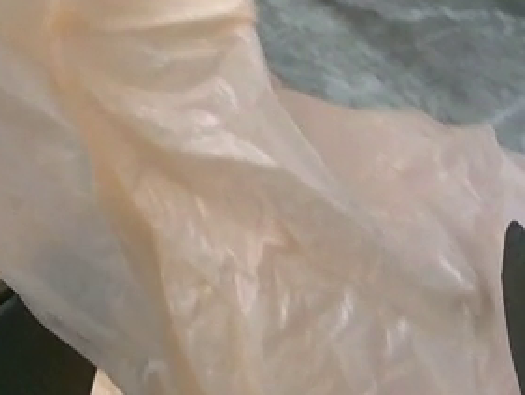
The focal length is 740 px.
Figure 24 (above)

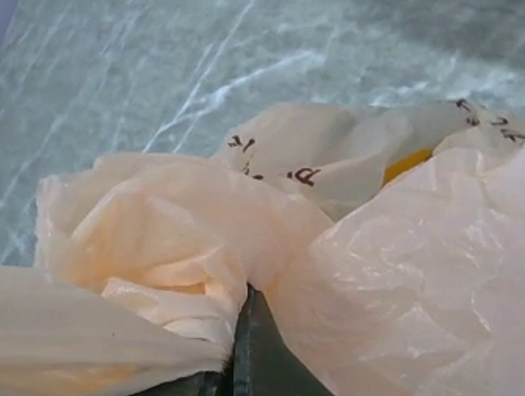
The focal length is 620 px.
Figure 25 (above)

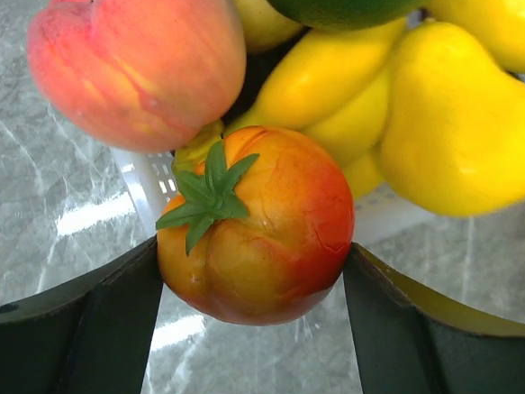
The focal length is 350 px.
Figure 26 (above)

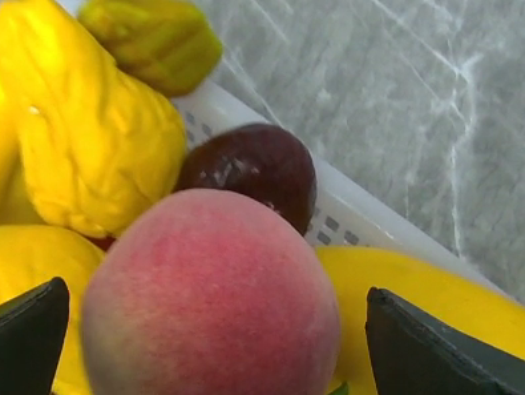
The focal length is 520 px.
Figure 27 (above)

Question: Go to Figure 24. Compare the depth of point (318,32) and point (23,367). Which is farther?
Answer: point (318,32)

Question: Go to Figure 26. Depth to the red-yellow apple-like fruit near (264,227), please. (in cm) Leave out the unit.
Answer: 11.5

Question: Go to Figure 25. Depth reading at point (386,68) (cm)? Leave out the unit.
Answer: 36.9

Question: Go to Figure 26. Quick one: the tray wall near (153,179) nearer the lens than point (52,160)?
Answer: yes

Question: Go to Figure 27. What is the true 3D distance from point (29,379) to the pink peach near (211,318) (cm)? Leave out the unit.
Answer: 4.7

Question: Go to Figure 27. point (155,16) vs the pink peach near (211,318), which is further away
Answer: point (155,16)

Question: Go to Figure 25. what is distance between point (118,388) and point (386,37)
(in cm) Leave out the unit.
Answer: 32.6

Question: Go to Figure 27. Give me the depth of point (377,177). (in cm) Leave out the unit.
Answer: 33.3

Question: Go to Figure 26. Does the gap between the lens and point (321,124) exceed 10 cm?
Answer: yes

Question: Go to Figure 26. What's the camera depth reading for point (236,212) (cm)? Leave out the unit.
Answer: 11.6

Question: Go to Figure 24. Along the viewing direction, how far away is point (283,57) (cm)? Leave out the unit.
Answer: 32.3

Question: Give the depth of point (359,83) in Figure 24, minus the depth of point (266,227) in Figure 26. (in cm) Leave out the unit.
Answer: 20.2

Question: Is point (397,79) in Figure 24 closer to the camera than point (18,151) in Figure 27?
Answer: no

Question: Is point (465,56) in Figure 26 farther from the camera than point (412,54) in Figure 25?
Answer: no

